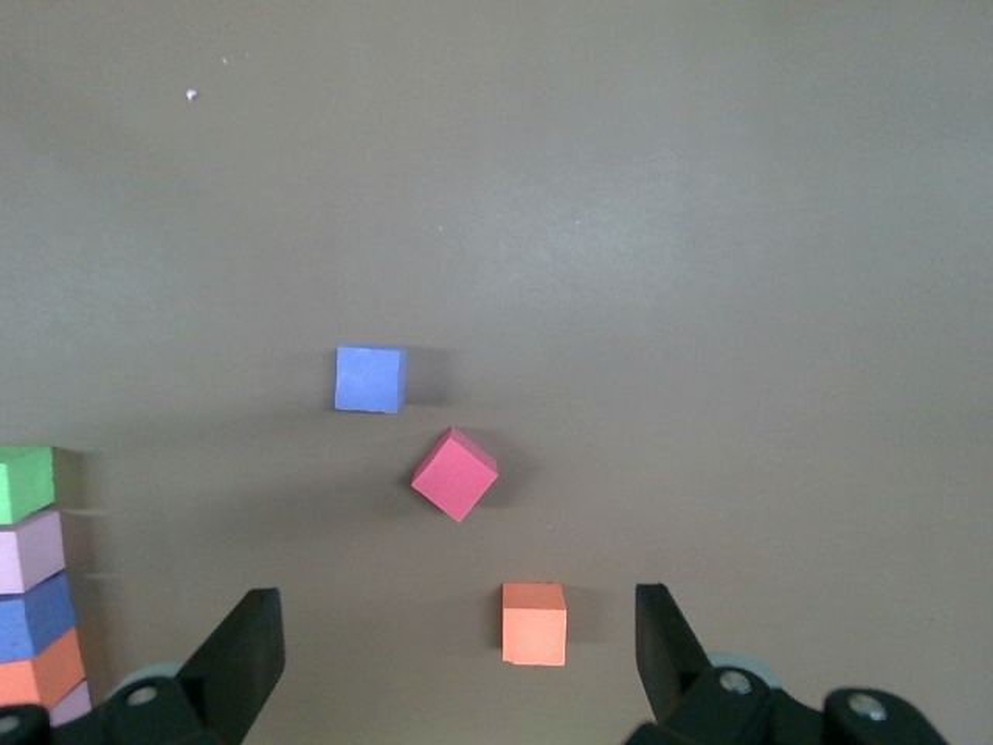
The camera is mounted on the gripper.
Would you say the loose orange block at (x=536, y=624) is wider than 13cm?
No.
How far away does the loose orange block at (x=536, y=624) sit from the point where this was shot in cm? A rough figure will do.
Approximately 58cm.
